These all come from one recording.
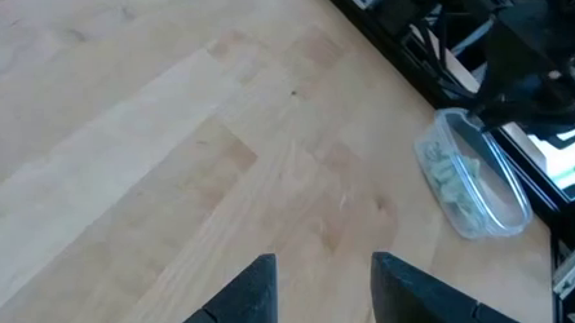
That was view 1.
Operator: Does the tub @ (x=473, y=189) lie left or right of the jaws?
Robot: right
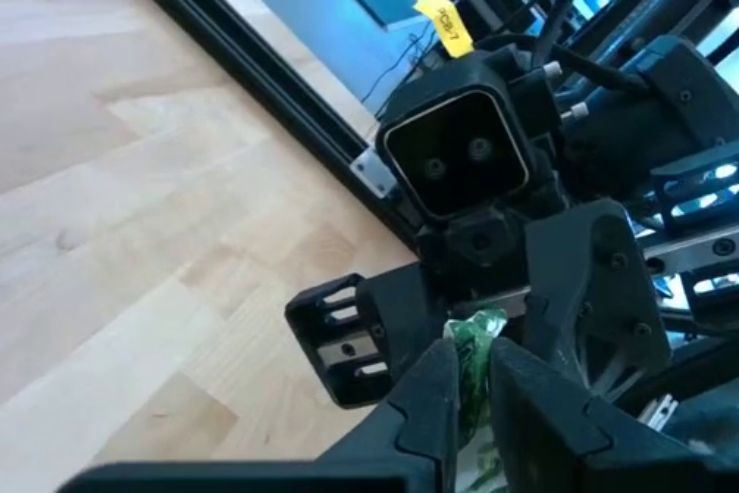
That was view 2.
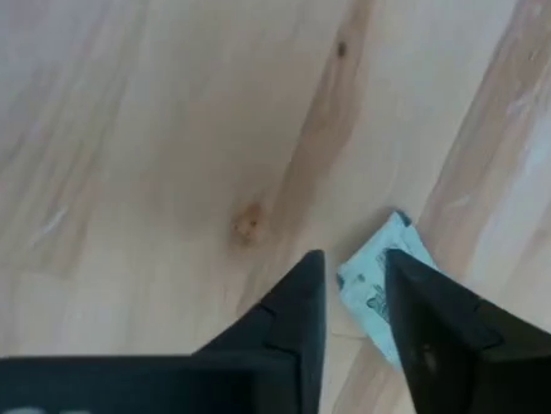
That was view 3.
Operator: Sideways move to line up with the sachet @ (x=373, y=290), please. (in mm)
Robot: right: 8
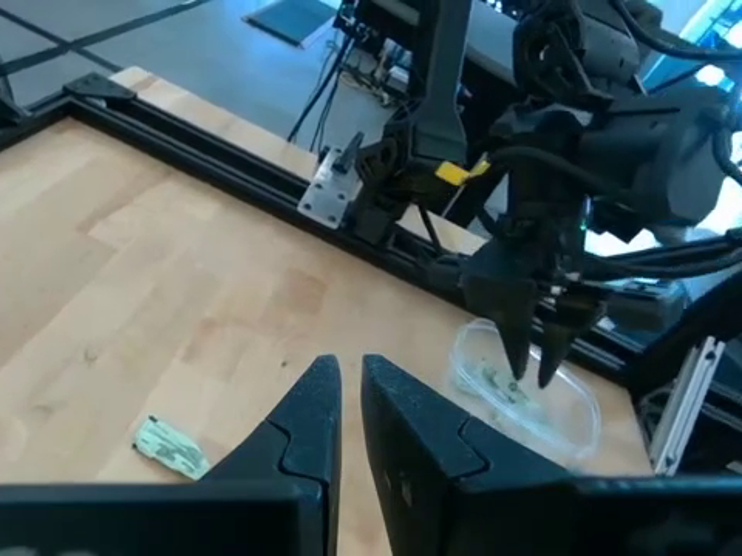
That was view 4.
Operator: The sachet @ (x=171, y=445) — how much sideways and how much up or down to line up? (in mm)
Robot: left: 98 / down: 160
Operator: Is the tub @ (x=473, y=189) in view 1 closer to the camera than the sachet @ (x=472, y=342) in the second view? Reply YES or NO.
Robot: NO
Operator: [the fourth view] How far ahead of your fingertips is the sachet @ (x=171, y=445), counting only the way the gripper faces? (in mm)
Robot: 180
